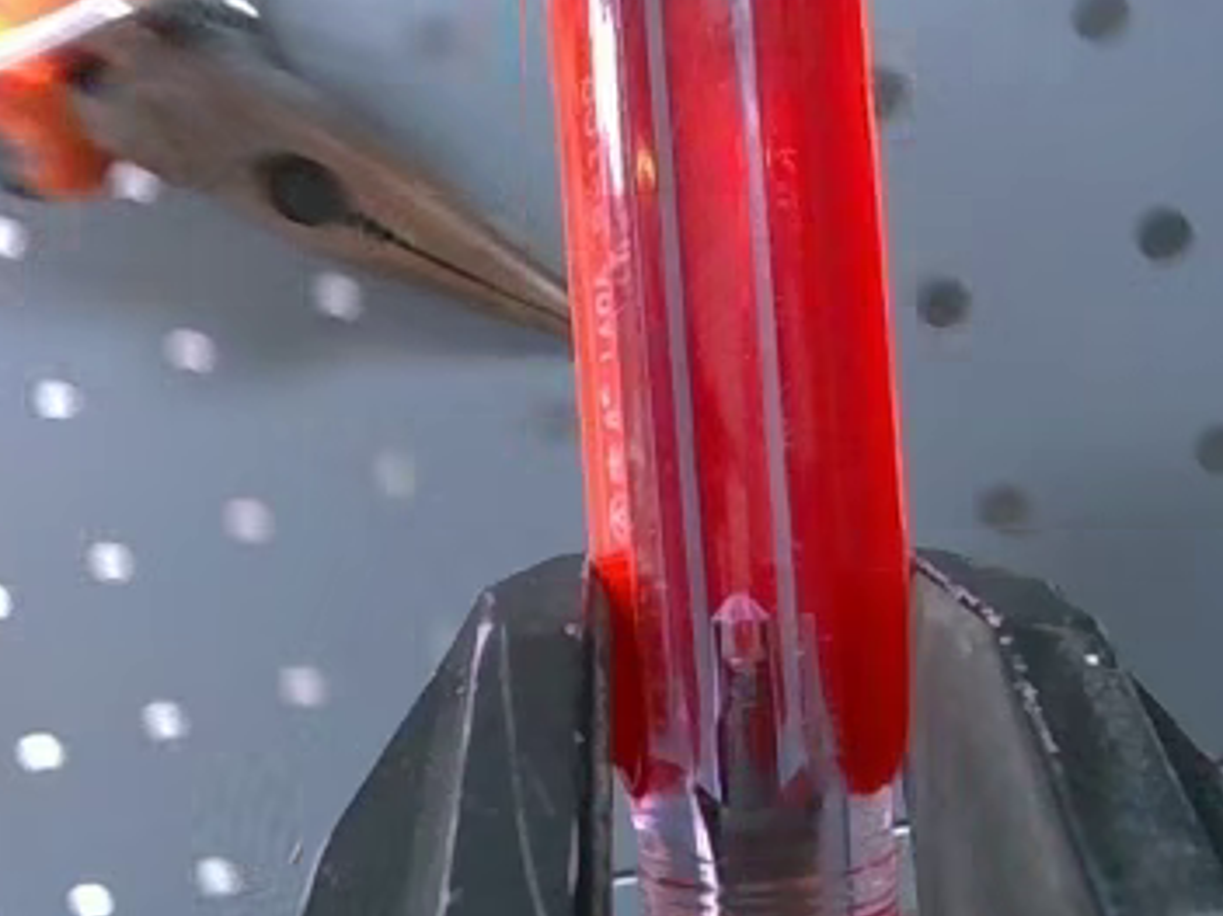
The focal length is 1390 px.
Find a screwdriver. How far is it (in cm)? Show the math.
Pixel: (702, 1)
Edge pixels: (597, 575), (906, 551)
Size in the image = √((906 − 597)² + (575 − 551)²) = 310 px
True size ≈ 2.2 cm
Distance from the camera = focal length × true size ÷ size in the image = 1390 × 2.2 ÷ 310 = 9.9 cm
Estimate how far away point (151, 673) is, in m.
0.200
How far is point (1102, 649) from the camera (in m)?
0.083
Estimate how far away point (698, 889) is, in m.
0.102
